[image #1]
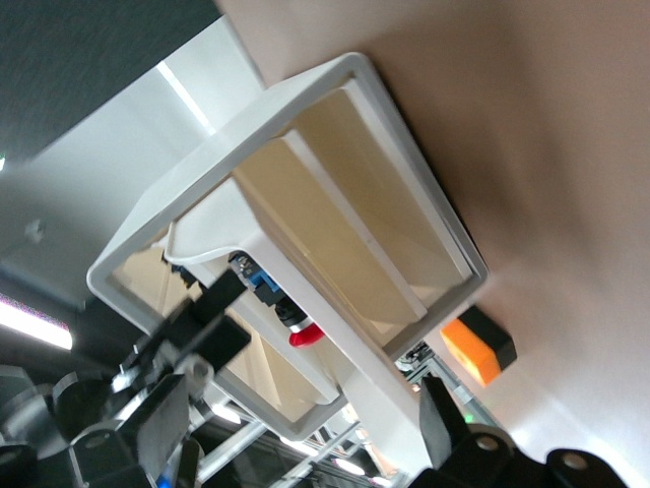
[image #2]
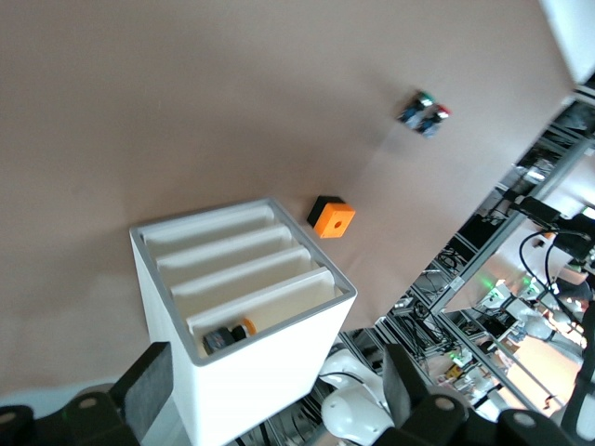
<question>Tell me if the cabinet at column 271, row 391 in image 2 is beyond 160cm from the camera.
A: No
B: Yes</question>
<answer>A</answer>
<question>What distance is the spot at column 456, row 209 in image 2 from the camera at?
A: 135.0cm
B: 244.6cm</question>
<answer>A</answer>
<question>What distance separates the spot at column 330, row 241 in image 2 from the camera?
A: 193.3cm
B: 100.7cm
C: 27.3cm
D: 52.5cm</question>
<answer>B</answer>
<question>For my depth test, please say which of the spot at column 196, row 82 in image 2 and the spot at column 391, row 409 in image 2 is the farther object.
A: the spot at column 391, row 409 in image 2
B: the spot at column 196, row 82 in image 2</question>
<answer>B</answer>
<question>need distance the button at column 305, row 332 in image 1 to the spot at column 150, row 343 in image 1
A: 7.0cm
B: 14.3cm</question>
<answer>B</answer>
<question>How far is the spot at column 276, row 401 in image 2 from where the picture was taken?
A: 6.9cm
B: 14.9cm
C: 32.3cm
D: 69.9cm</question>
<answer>D</answer>
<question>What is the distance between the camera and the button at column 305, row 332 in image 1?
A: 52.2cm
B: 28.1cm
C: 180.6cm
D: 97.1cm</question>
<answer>B</answer>
